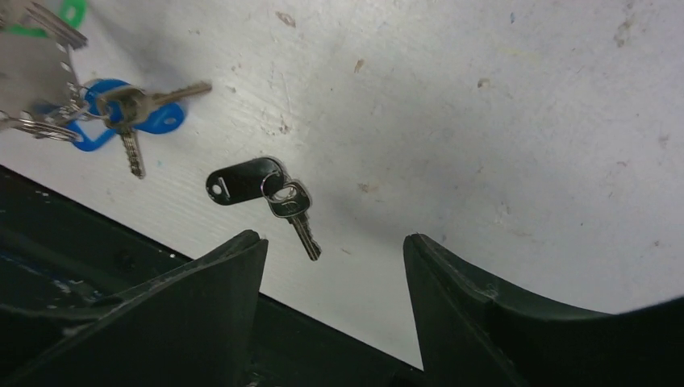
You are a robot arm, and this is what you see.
### Tell me the coordinates of the silver key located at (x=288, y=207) in the camera's frame of reference, where the axes are x right, y down, z forward, in inches.
(-1.2, 0.3, 8.1)

### Give the position of the black tag in the camera frame (x right, y down, z forward), in inches.
(-2.4, -0.3, 8.0)

